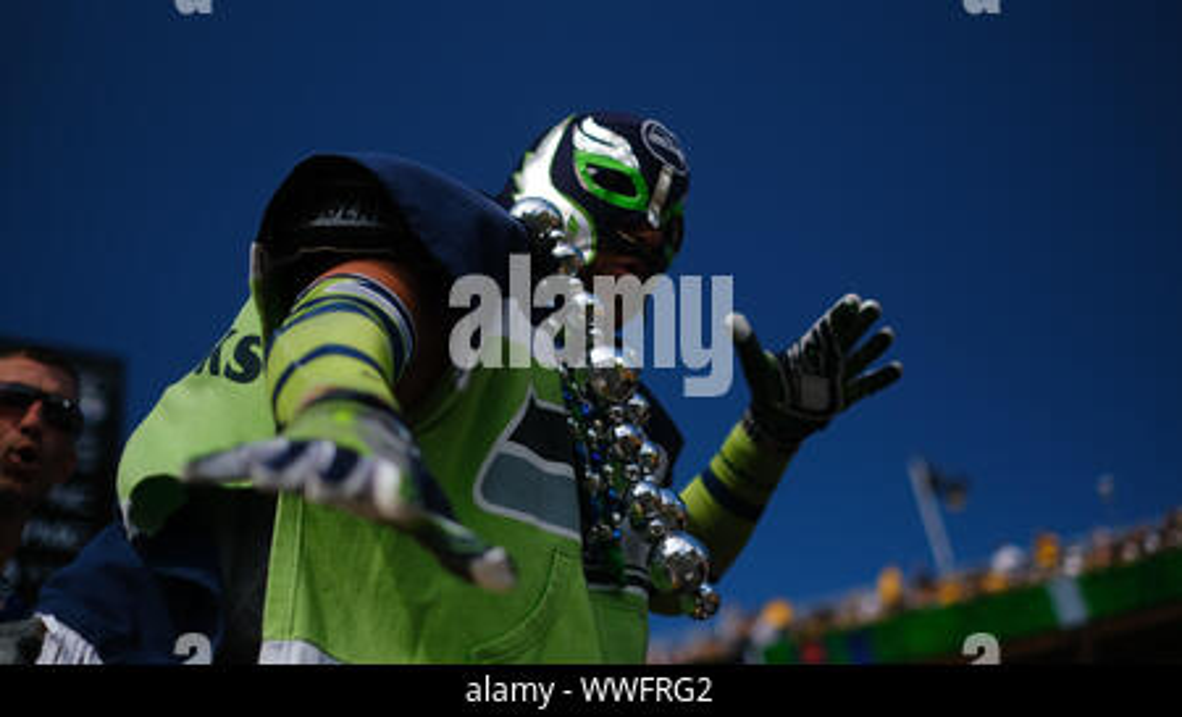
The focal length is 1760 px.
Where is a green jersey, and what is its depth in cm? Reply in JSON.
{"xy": [382, 565], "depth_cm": 196.9}
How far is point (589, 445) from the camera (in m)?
2.35
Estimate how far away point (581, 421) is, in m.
2.33
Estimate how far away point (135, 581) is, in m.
2.07
